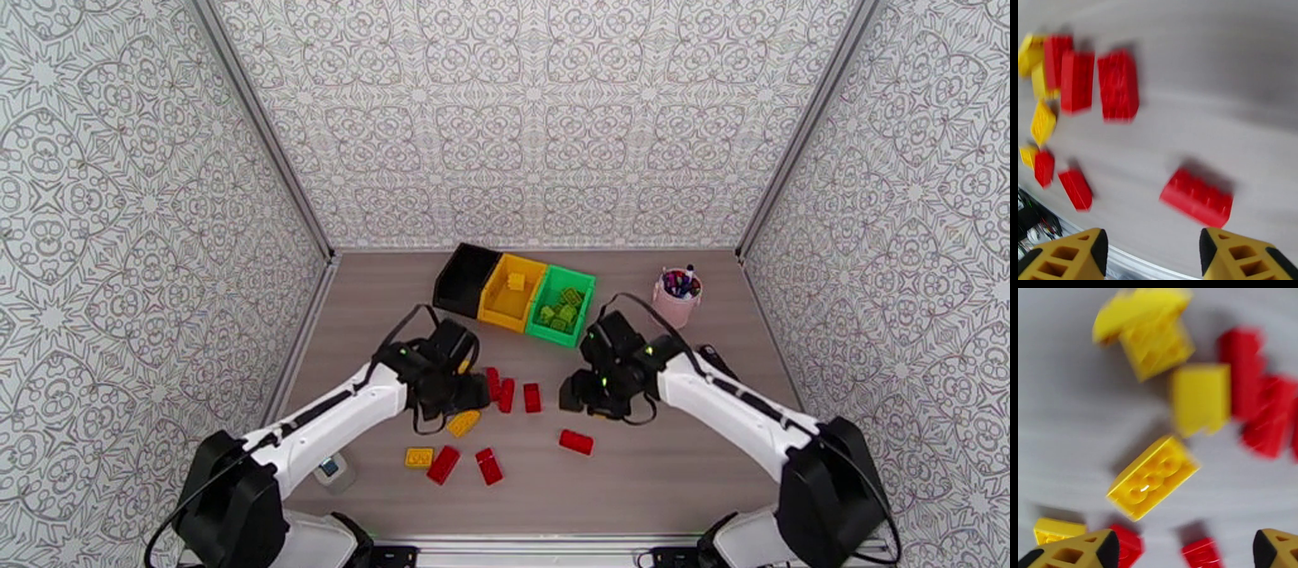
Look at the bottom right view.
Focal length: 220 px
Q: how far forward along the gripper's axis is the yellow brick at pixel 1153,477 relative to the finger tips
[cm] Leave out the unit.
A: 6.7
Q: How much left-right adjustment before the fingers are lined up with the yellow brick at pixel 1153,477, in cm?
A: left 2.1
